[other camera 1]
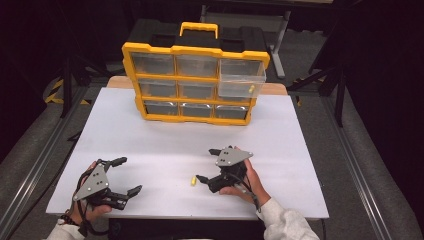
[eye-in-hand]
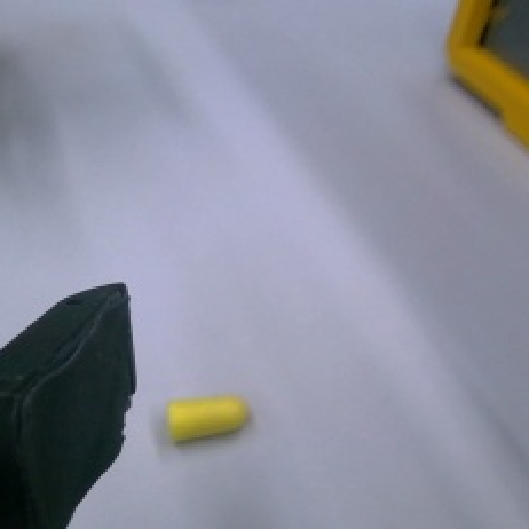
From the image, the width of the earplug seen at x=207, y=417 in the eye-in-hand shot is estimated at 1.2 centimeters.
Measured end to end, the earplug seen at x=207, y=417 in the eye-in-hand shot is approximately 2.6 centimeters.
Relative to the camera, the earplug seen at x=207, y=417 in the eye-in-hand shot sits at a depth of 15.1 centimeters.
